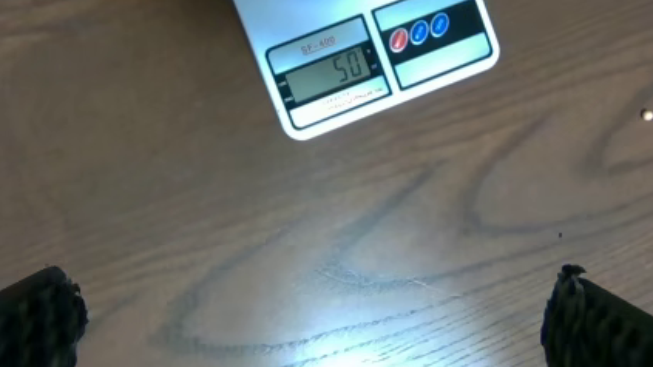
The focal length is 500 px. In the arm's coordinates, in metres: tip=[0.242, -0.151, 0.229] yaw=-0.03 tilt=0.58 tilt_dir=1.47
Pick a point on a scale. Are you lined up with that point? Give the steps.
Scale: pixel (368, 36)
Where the gripper would land: (299, 222)
Offset right in the picture ≈ 0.041 m
Offset up in the picture ≈ 0.119 m
Picture right, in the arm's axes = (cos(yaw), sin(yaw)) = (cos(-0.03), sin(-0.03)) = (1.000, -0.030)
Picture up, in the arm's axes = (-sin(yaw), cos(yaw)) = (0.030, 1.000)
Move = offset right × picture right + offset up × picture up = 0.041 × (1.000, -0.030) + 0.119 × (0.030, 1.000) = (0.045, 0.118) m
Goal = tip + move = (0.242, -0.151) + (0.045, 0.118) = (0.287, -0.033) m
Length of the move = √(0.045² + 0.118²) = 0.126 m
Lined up (within 0.02 m)? 0.126 ≥ 0.02, so no
